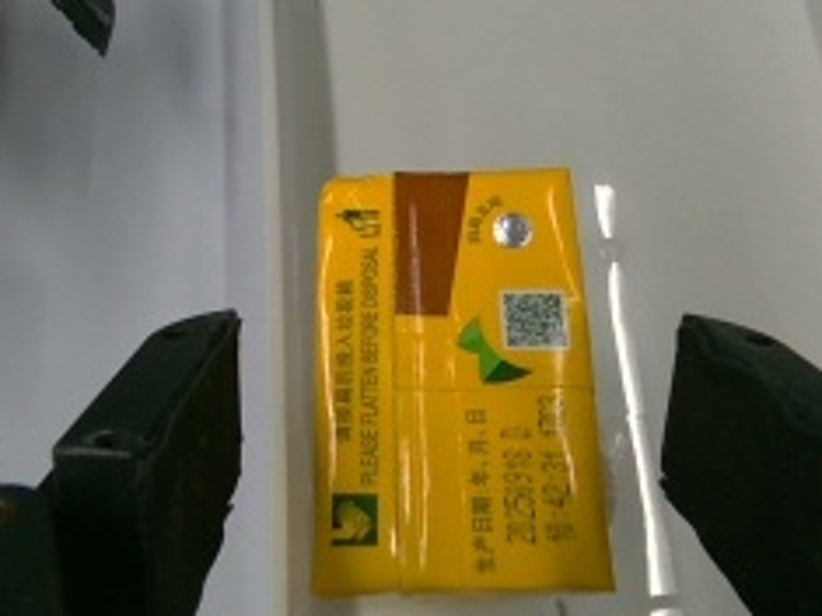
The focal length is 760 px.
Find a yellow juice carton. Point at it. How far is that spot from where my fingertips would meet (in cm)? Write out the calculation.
Where the fingertips would meet: pixel (440, 352), depth ~ 11.2 cm
Yellow juice carton: pixel (459, 390), depth ~ 10.9 cm
Forward = object depth - fingertip depth = 10.9 - 11.2 = -0.3 cm
Right of the fingertips ~ 0.3 cm
Down from the fingertips ~ 0.5 cm
Distance = sqrt(forward**2 + right**2 + down**2) = sqrt((-0.3)**2 + 0.3**2 + 0.5**2) = 0.7 cm
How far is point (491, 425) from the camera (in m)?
0.107
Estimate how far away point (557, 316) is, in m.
0.114
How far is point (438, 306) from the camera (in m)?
0.114
